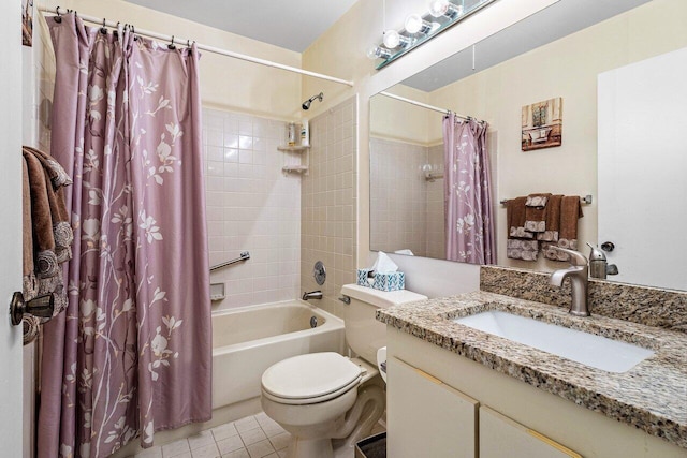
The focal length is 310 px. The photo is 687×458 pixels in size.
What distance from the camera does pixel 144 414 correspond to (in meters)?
1.41

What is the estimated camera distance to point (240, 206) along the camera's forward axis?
2.39 meters

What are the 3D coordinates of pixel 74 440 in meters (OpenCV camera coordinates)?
(-1.15, 0.91, 1.34)

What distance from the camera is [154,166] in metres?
1.52

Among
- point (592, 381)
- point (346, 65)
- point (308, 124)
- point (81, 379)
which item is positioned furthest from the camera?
point (308, 124)

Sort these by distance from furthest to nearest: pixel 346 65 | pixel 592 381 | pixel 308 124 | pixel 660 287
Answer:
pixel 308 124 > pixel 346 65 > pixel 660 287 > pixel 592 381

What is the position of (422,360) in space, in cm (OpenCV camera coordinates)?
(21, 35, 82)

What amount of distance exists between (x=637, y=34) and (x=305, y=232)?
2134mm

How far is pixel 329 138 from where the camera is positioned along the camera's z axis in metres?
2.24

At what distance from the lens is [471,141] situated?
4.34 ft

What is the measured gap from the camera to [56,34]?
1.35 m

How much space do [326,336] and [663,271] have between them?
62.2 inches

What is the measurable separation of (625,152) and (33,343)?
2215 mm

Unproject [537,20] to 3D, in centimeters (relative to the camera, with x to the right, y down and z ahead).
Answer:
(68, -73, 110)

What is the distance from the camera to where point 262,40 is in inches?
94.5

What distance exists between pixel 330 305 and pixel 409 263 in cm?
83

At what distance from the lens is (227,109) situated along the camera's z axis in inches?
91.2

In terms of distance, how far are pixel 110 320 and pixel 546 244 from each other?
1.83m

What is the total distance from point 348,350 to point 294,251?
0.97m

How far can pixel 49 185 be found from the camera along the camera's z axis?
951 millimetres

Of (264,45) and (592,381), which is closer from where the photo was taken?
(592,381)

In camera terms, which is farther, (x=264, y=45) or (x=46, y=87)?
(x=264, y=45)

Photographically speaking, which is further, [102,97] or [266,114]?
[266,114]
